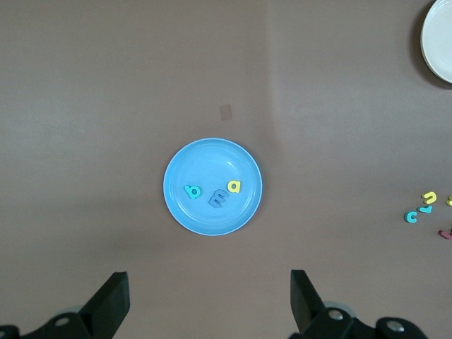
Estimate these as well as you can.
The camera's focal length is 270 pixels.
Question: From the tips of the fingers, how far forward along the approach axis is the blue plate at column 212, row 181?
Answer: around 40.6 cm

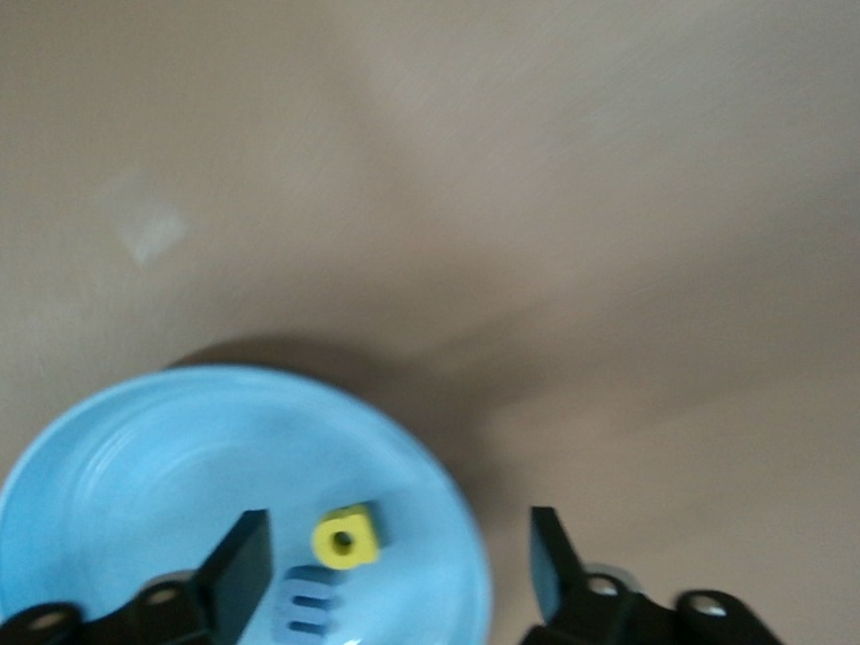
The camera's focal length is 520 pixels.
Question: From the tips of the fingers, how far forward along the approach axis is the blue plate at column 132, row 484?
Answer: around 5.2 cm

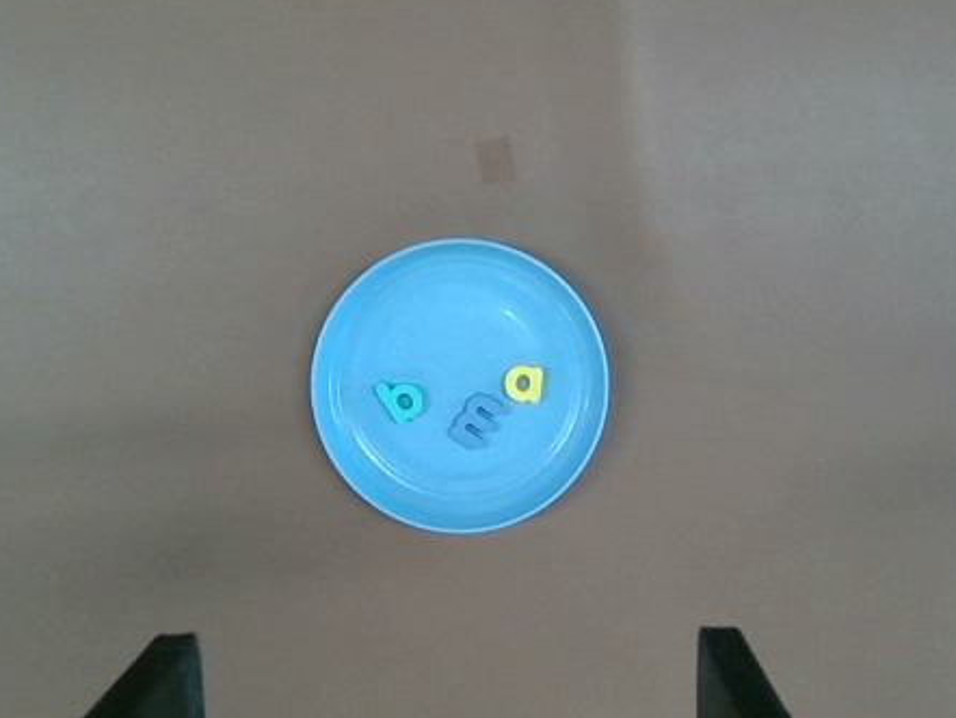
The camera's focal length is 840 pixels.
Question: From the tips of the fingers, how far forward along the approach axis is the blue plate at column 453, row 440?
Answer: around 41.3 cm

